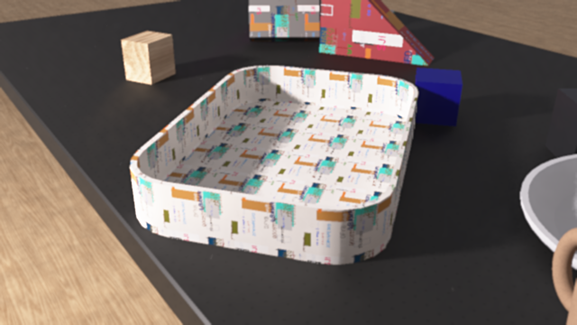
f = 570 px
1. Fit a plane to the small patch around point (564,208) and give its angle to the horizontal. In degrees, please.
~0°
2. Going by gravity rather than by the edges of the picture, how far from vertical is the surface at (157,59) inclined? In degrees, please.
~0°
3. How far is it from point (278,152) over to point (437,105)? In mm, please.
~178 millimeters
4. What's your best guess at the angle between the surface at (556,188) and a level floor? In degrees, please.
~25°
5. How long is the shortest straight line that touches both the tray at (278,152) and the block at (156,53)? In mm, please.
~135 millimeters
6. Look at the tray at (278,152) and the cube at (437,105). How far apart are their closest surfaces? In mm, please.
~4 millimeters
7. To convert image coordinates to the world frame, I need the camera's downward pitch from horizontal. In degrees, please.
~27°
